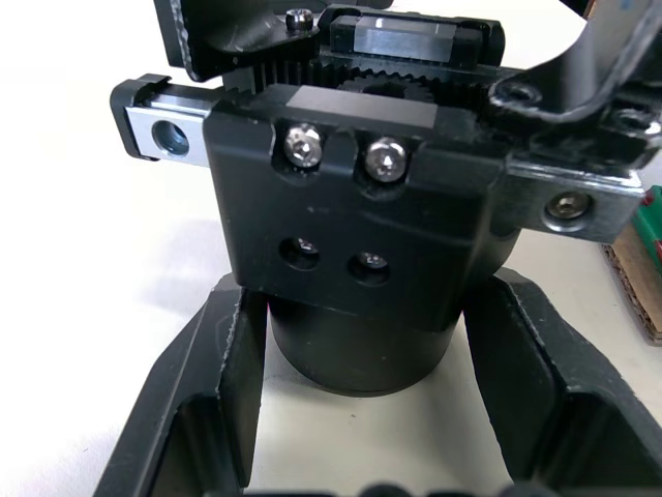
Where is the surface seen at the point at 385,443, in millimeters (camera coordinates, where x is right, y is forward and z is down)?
(11, 82, 41)

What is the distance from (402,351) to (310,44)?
0.057 meters

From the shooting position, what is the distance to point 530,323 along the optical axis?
2.52 inches

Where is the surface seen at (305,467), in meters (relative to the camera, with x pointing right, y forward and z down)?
(-0.005, 0.079, 0.043)

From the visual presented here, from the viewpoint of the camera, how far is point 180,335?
2.60 inches

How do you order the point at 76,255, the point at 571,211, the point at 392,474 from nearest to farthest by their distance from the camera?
the point at 571,211 → the point at 392,474 → the point at 76,255

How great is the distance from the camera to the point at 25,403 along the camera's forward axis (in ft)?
0.278

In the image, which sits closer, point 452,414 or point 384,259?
point 384,259

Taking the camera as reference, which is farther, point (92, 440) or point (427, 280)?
point (92, 440)

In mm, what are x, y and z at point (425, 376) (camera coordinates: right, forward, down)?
(21, 92, 30)

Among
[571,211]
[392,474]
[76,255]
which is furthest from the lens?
[76,255]

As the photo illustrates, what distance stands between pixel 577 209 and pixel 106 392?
0.095m

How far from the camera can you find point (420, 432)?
0.277 ft

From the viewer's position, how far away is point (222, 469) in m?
0.062

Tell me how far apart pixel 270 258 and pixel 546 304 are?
45 mm

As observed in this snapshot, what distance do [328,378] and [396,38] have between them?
6.7 cm

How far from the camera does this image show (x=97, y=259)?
114 mm

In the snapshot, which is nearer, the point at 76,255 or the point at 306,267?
the point at 306,267

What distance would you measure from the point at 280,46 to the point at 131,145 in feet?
0.097

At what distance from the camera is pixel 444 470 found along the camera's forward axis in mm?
79

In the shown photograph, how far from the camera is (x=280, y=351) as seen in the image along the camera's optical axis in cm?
9.6

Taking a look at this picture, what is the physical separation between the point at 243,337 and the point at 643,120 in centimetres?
6.3

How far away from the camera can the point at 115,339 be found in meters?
0.096
